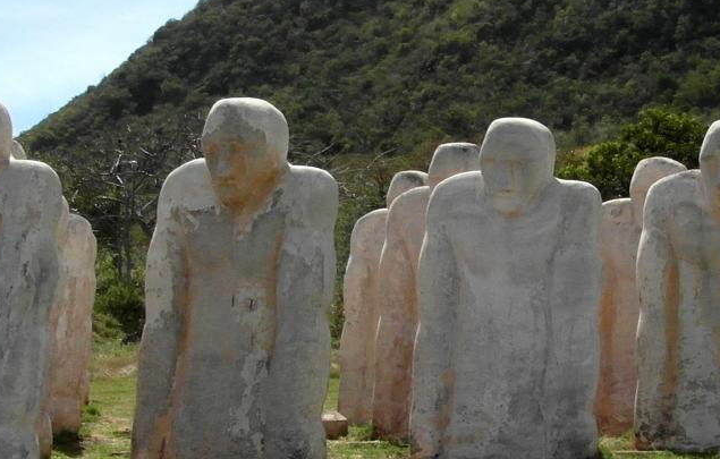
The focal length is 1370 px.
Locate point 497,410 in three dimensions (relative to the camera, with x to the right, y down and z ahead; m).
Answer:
(0.95, 1.26, 9.51)

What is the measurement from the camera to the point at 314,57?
4365 cm

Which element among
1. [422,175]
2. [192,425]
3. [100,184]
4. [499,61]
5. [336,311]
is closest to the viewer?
[192,425]

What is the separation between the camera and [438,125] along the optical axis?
38904 millimetres

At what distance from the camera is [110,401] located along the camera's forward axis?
1604 cm

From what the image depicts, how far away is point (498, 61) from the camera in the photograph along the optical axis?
133 ft

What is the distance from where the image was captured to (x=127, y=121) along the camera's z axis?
41.2 meters

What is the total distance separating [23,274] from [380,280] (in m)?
4.82

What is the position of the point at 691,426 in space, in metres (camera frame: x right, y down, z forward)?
(2.55, 1.52, 10.55)

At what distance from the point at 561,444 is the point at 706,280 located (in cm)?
211

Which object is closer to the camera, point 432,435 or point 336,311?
point 432,435

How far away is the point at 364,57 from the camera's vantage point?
43451 mm

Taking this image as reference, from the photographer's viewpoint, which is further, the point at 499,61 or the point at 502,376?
the point at 499,61

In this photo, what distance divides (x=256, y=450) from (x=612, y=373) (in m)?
4.85

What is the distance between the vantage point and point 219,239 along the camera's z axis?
350 inches

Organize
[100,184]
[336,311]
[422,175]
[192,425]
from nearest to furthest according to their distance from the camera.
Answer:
[192,425]
[422,175]
[336,311]
[100,184]

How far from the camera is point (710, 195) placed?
414 inches

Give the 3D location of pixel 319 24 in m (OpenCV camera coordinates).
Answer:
(-1.36, -6.83, 45.59)

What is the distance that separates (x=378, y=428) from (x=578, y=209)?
357 centimetres

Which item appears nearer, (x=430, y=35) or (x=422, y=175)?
(x=422, y=175)

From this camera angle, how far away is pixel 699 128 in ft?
94.2

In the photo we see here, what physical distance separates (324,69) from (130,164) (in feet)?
37.2

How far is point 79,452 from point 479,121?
2815 centimetres
